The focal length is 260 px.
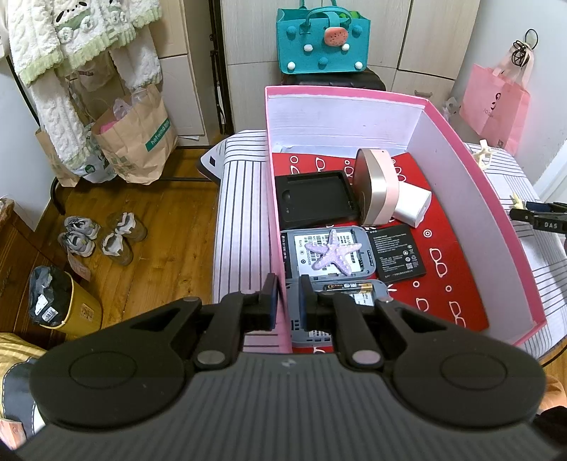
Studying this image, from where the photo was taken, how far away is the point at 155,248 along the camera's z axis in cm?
101.1

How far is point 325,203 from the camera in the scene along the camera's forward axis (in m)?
0.285

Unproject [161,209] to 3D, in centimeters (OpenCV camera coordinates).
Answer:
(-57.2, -4.0, 112.3)

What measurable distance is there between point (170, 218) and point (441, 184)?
1.078 metres

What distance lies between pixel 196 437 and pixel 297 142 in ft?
1.057

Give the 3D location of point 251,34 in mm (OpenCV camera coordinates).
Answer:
(-125, -666, 788)

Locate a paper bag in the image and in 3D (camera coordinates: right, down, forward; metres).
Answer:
(141, 141), at (-0.551, -0.293, 0.872)

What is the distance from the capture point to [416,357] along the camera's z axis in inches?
2.15

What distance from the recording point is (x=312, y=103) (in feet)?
0.922

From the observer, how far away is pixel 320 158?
1.067 ft

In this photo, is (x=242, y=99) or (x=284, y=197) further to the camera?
(x=242, y=99)

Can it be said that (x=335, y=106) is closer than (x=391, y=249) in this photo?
No

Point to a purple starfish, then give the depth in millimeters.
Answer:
(335, 253), 249 millimeters

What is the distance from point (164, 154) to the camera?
1.008m

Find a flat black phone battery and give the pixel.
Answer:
(396, 253)

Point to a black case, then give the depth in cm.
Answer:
(314, 204), 28.3 cm

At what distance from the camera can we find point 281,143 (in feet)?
1.062

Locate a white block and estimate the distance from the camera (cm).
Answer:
(413, 205), 26.2 cm

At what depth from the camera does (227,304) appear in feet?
0.296

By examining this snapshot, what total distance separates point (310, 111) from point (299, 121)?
1.9 cm

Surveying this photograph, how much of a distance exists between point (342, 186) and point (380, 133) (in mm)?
97

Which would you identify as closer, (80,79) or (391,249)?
(391,249)

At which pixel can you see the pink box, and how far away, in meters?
(508, 228), 0.173 meters
